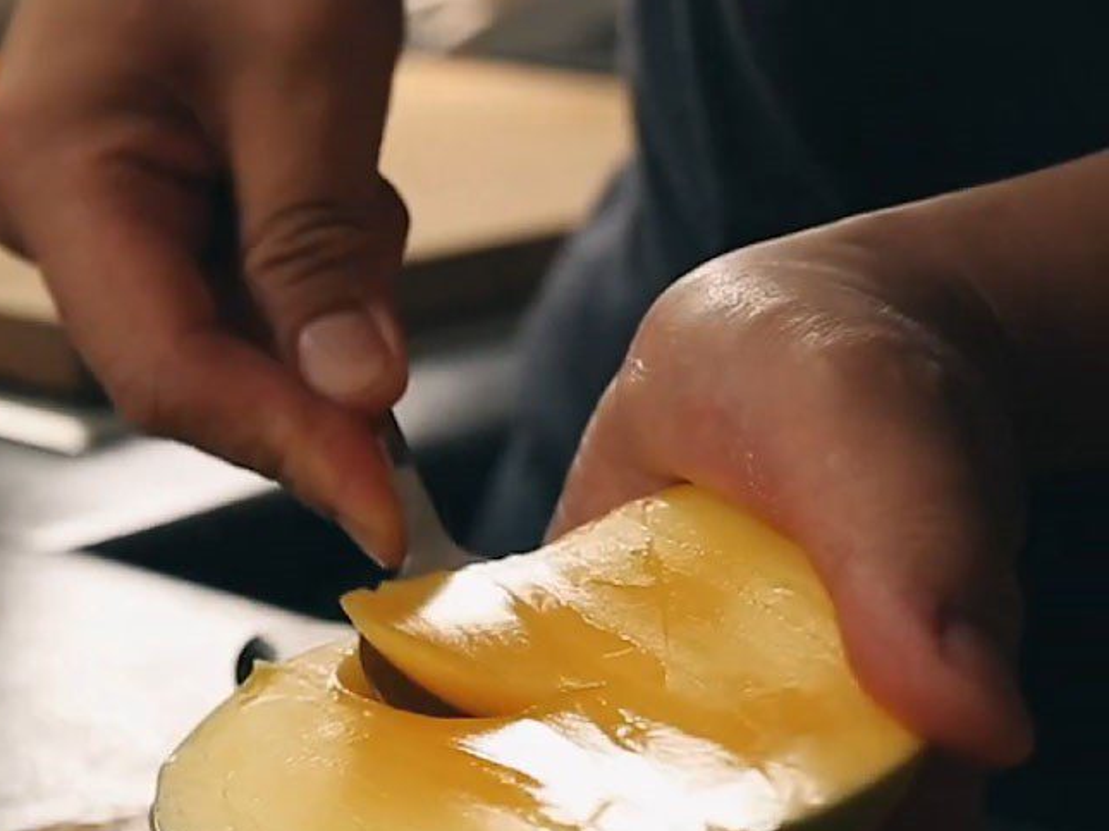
The depth of the mango half at column 552, row 745 is 59 cm.
